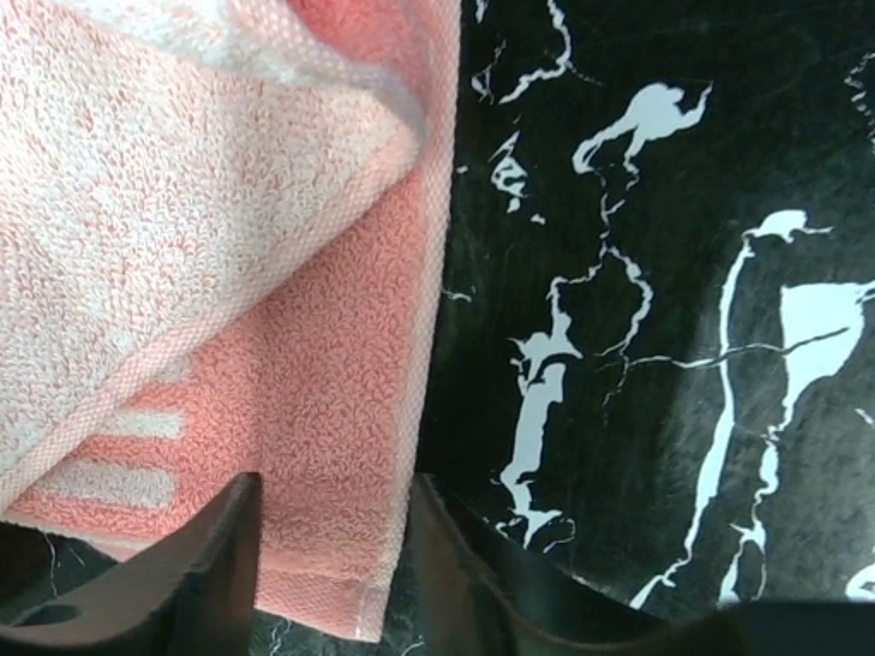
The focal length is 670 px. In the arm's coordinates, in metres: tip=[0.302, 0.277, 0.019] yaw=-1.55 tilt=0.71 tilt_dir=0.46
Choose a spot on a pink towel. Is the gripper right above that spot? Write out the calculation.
Pink towel: pixel (132, 255)
Going straight down, the gripper lands at: (339, 487)
Error right in the image ≈ -0.036 m
Error up in the image ≈ 0.051 m
Image right, in the arm's axes = (cos(yaw), sin(yaw)) = (cos(-1.55), sin(-1.55)) = (0.021, -1.000)
Image up, in the arm's axes = (-sin(yaw), cos(yaw)) = (1.000, 0.021)
Move = error right * image right + error up * image up = -0.036 * (0.021, -1.000) + 0.051 * (1.000, 0.021) = (0.050, 0.037) m
New position = tip + move = (0.302, 0.277) + (0.050, 0.037) = (0.352, 0.314) m
Length of the move = sqrt(0.050^2 + 0.037^2) = 0.062 m
Lined up (within 0.02 m)? 0.062 >= 0.02, so no
